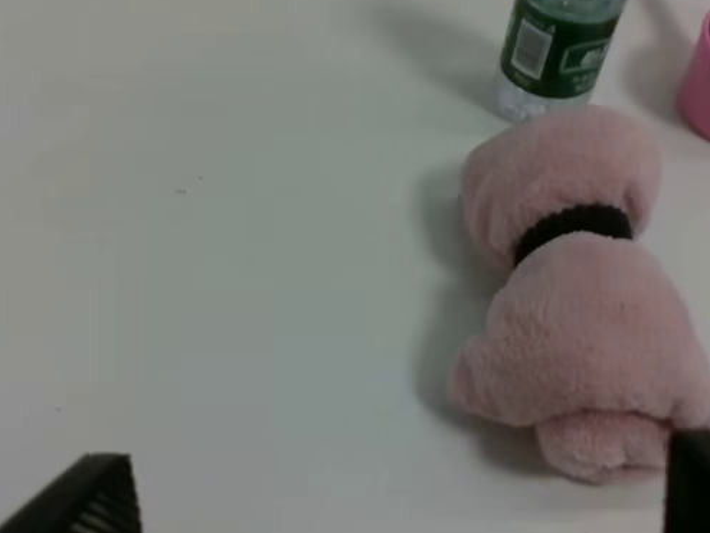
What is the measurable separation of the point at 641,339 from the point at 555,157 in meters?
0.10

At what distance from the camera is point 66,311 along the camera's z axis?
16.95 inches

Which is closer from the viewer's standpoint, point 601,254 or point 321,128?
point 601,254

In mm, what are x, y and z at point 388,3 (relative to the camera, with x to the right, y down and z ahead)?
(23, -186, 619)

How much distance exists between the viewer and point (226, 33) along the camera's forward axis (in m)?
0.58

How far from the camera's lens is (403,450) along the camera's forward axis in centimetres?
39.6

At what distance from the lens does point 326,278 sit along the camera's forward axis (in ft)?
1.49

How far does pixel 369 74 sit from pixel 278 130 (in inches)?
3.21

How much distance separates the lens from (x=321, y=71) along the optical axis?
0.56 metres

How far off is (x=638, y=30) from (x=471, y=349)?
35.2 centimetres

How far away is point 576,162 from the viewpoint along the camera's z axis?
0.40m

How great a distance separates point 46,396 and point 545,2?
328 mm

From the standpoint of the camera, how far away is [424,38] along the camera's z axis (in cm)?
59.7

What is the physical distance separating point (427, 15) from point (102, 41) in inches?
8.64

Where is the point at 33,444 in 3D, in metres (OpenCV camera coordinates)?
(-0.139, 0.077, 0.385)

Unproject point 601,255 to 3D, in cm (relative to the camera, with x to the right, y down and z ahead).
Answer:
(9.9, -0.4, 35.2)

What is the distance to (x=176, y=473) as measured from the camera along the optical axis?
0.38 m

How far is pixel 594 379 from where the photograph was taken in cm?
33.8

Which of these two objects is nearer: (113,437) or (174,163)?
(113,437)

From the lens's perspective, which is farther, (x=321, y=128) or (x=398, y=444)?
(x=321, y=128)

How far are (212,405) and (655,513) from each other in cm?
20.2
